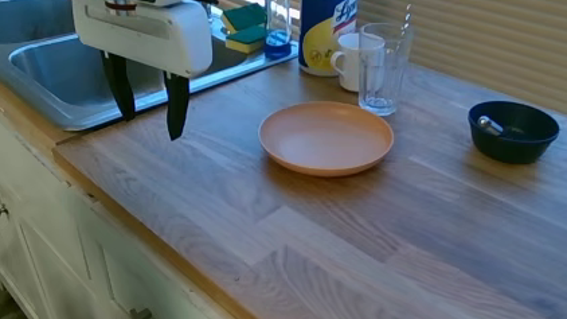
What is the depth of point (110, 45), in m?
0.63
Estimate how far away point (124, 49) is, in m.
0.62
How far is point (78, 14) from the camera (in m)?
0.64
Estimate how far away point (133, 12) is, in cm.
57.9
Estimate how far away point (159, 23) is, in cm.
56.6
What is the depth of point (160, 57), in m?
0.58
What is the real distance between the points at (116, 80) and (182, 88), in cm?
10.4
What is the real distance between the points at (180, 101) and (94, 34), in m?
0.13
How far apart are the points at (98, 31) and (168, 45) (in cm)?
11.8
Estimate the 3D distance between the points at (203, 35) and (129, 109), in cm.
18.7
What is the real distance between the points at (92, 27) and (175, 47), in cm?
14.0
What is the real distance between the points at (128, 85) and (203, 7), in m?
0.18
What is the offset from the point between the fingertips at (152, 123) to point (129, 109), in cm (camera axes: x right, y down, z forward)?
-3.3, -1.8, 1.4
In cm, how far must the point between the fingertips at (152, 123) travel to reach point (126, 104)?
4.3
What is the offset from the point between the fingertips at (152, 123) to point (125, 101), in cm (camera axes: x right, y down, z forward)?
-3.6, -2.8, 0.4
